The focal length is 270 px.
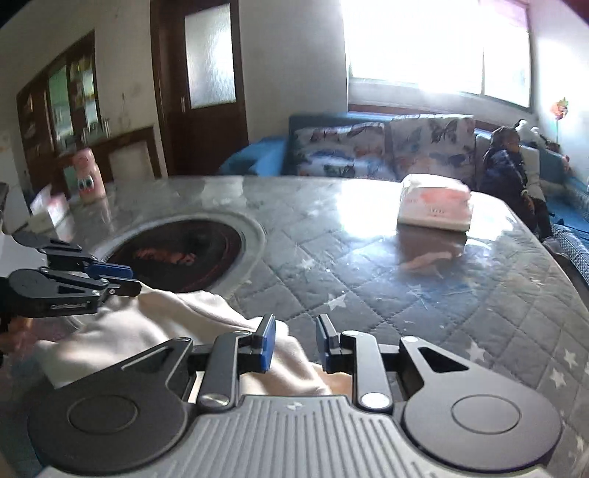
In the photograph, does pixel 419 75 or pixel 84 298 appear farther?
pixel 419 75

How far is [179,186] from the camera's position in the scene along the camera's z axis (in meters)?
0.626

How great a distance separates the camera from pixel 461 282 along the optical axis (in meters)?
0.277

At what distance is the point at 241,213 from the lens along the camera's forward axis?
463mm

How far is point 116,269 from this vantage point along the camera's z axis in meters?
0.245

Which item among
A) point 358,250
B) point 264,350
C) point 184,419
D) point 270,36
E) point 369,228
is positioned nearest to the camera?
point 184,419

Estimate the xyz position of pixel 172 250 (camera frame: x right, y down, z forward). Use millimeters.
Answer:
(-181, -6, 377)

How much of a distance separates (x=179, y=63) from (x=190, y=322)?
273.6cm

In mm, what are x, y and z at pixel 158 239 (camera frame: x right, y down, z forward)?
(-224, -26, 410)

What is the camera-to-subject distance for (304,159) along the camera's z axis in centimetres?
166.2

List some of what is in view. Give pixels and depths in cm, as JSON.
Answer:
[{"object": "patterned sofa", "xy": [386, 147], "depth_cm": 164.6}, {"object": "pink bottle", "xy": [88, 177], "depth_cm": 59.0}]

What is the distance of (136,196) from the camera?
603 mm

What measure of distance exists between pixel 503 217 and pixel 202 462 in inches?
22.57

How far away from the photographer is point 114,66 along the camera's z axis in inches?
69.36

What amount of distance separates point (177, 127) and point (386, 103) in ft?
6.450

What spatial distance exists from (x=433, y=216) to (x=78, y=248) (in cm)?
47.1

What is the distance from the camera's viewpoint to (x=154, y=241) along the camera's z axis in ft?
1.327

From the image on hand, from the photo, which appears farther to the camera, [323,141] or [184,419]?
[323,141]
